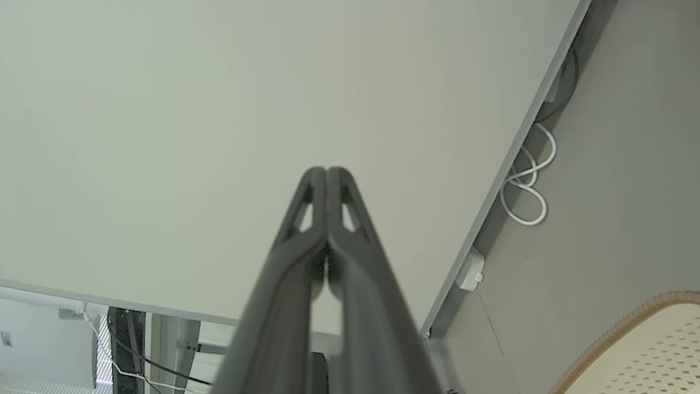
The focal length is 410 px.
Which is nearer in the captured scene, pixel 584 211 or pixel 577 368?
pixel 577 368

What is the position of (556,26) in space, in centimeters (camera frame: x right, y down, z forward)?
(35.3, -29.1, 67.2)

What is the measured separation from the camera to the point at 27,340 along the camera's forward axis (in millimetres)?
1149

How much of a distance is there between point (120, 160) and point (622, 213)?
0.864 meters

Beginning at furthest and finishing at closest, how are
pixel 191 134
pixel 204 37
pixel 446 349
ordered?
pixel 446 349 > pixel 191 134 > pixel 204 37

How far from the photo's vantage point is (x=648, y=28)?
0.609 m

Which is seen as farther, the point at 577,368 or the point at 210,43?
the point at 210,43

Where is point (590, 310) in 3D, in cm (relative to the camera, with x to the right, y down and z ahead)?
(37.6, 17.6, 65.4)

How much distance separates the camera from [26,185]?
29.76 inches

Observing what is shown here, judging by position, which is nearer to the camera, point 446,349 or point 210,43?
point 210,43

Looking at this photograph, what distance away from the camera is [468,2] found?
0.641 m

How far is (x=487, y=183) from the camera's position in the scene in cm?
83.4

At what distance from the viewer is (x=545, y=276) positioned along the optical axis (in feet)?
2.507

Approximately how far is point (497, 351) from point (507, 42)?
0.617 metres

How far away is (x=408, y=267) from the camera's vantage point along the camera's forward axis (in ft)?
3.072

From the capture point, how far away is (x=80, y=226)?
81.5cm

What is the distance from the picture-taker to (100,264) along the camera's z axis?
0.873 m

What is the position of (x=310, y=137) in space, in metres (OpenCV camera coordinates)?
(-0.074, -0.113, 0.748)

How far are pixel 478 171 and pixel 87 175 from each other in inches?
30.41

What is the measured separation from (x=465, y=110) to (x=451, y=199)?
7.63 inches

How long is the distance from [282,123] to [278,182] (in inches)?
4.99

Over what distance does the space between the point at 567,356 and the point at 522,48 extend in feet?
1.707

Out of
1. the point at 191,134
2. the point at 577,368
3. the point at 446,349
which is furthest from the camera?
the point at 446,349
